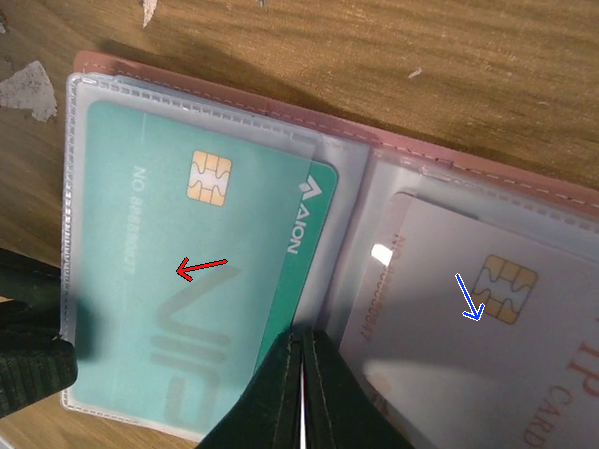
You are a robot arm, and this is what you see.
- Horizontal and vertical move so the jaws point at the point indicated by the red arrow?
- The lateral and vertical move bringing the gripper in line with the point indicated by the red arrow is 3.0 centimetres left and 2.3 centimetres up.
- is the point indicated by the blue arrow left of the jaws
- no
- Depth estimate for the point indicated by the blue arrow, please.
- The point indicated by the blue arrow is at a depth of 7.0 centimetres.
